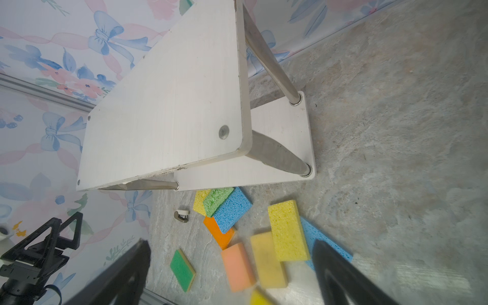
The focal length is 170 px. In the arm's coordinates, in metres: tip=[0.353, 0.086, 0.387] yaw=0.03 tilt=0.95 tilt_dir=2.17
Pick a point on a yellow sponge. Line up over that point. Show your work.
Yellow sponge: pixel (287, 230)
Going straight down, the gripper lands at: (329, 215)
Error right in the image ≈ -0.092 m
Error up in the image ≈ -0.032 m
Image right, in the arm's axes = (cos(yaw), sin(yaw)) = (cos(0.03), sin(0.03)) = (1.000, 0.030)
Image up, in the arm's axes = (-sin(yaw), cos(yaw)) = (-0.030, 1.000)
Move = error right × image right + error up × image up = -0.092 × (1.000, 0.030) + (-0.032) × (-0.030, 1.000) = (-0.091, -0.035) m
Goal = tip + move = (0.353, 0.086) + (-0.091, -0.035) = (0.262, 0.051) m
Distance to move = √((-0.091)² + (-0.035)²) = 0.097 m
Lined up before moving (within 0.02 m)? 0.097 ≥ 0.02, so no
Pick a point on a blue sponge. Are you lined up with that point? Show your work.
Blue sponge: pixel (236, 204)
Going straight down, the gripper lands at: (329, 215)
Error right in the image ≈ -0.243 m
Error up in the image ≈ 0.024 m
Image right, in the arm's axes = (cos(yaw), sin(yaw)) = (cos(0.03), sin(0.03)) = (1.000, 0.030)
Image up, in the arm's axes = (-sin(yaw), cos(yaw)) = (-0.030, 1.000)
Move = error right × image right + error up × image up = -0.243 × (1.000, 0.030) + 0.024 × (-0.030, 1.000) = (-0.244, 0.017) m
Goal = tip + move = (0.353, 0.086) + (-0.244, 0.017) = (0.109, 0.103) m
Distance to move = √((-0.244)² + 0.017²) = 0.245 m
Lined up (within 0.02 m)? 0.245 ≥ 0.02, so no
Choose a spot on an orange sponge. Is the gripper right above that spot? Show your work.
Orange sponge: pixel (241, 278)
Going straight down, the gripper lands at: (329, 215)
Error right in the image ≈ -0.229 m
Error up in the image ≈ -0.153 m
Image right, in the arm's axes = (cos(yaw), sin(yaw)) = (cos(0.03), sin(0.03)) = (1.000, 0.030)
Image up, in the arm's axes = (-sin(yaw), cos(yaw)) = (-0.030, 1.000)
Move = error right × image right + error up × image up = -0.229 × (1.000, 0.030) + (-0.153) × (-0.030, 1.000) = (-0.224, -0.160) m
Goal = tip + move = (0.353, 0.086) + (-0.224, -0.160) = (0.129, -0.074) m
Distance to move = √((-0.224)² + (-0.160)²) = 0.275 m
Lined up (within 0.02 m)? 0.275 ≥ 0.02, so no
